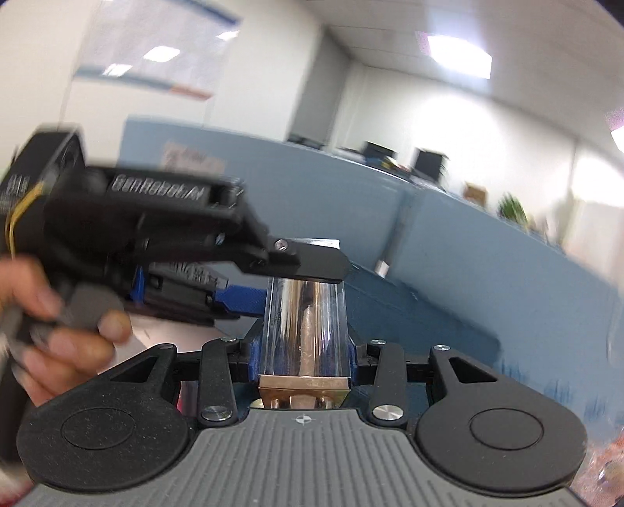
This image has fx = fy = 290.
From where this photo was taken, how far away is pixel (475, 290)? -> Around 23.6 centimeters.
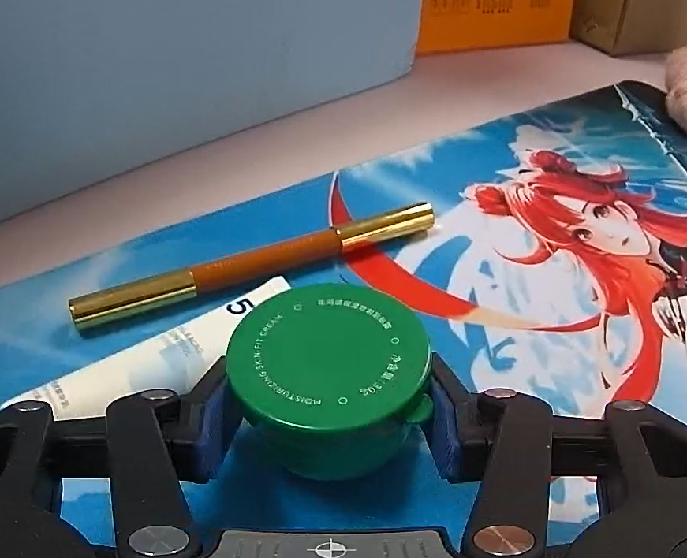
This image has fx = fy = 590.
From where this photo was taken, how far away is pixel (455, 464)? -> Around 10.6 centimeters.
